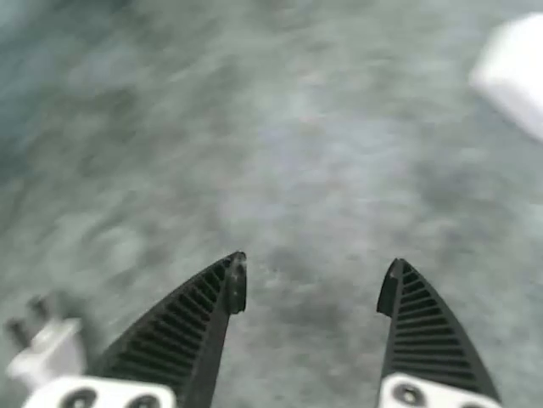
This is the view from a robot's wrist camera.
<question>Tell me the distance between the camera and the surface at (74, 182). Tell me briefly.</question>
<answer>14.7 cm.</answer>
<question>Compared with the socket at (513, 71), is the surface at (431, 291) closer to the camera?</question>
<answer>yes</answer>
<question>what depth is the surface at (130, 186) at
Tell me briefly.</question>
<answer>That's 14.9 cm.</answer>
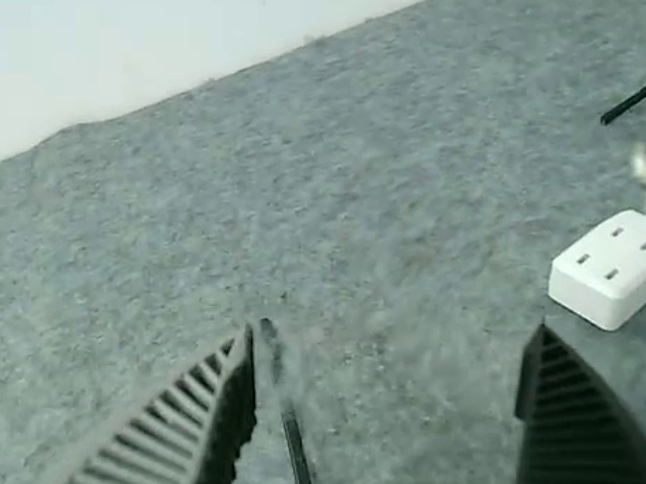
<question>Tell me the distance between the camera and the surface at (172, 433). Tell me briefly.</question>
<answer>9.2 cm.</answer>
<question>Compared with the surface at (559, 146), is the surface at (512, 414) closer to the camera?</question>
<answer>yes</answer>
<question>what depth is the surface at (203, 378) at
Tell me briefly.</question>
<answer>That's 10.6 cm.</answer>
